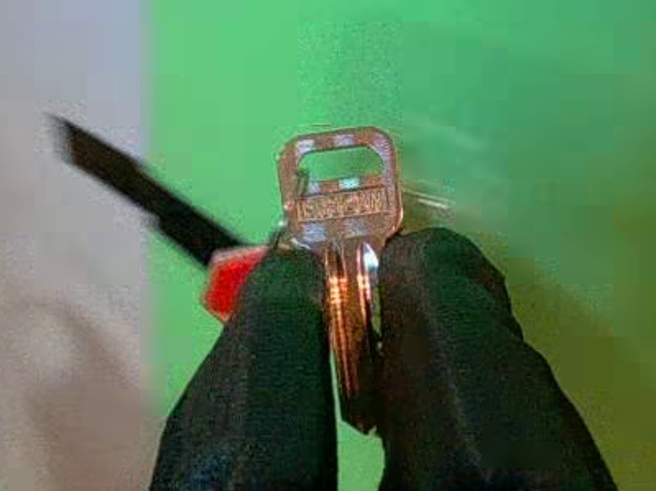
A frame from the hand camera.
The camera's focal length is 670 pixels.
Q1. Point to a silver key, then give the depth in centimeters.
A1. column 342, row 197, 11 centimetres

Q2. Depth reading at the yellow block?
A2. not in frame

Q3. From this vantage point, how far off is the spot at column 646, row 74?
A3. 8 centimetres

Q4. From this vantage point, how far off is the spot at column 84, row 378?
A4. 29 centimetres

